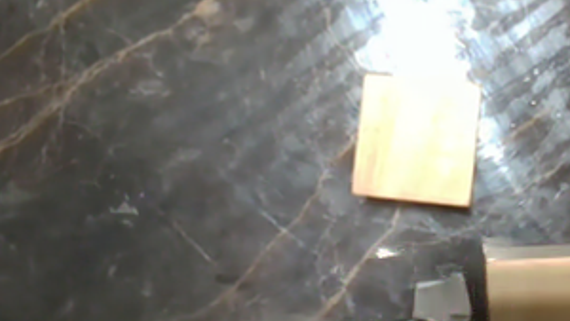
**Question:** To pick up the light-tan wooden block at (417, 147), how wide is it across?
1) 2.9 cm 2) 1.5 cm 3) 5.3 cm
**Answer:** 1

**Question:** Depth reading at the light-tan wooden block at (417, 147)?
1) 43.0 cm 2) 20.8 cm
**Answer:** 2

